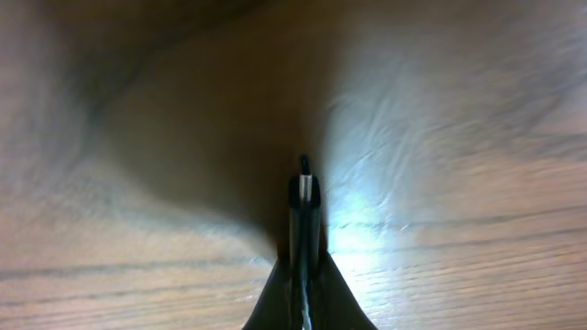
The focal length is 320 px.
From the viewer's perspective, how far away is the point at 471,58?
5.5cm

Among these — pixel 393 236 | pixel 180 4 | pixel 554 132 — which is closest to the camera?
pixel 180 4

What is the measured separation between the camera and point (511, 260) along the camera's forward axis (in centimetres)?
10.4

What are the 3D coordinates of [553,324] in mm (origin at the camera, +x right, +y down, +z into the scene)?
(119, 73, 146)

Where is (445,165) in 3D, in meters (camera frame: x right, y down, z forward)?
(0.034, 0.000, 0.072)

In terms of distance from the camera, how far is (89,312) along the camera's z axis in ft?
0.355

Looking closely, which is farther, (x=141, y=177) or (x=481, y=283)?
(x=481, y=283)

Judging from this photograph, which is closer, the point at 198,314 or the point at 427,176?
the point at 427,176

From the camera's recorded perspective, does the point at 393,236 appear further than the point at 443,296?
No

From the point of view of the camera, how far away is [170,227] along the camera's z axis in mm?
81

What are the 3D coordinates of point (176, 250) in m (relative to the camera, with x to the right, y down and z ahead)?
(-0.032, 0.023, 0.087)

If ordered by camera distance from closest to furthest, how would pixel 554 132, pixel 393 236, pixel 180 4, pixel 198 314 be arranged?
pixel 180 4 < pixel 554 132 < pixel 393 236 < pixel 198 314

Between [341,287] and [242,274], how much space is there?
0.035 meters

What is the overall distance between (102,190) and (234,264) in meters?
0.041

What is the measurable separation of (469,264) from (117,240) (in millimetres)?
106

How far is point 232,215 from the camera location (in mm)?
79

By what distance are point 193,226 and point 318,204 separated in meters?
0.032

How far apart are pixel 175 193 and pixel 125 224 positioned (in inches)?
0.69

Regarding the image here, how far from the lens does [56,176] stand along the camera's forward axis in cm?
6.7

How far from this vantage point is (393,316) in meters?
0.128

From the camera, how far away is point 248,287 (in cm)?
10.3

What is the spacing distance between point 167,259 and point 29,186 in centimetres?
3.7

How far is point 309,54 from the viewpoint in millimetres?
53
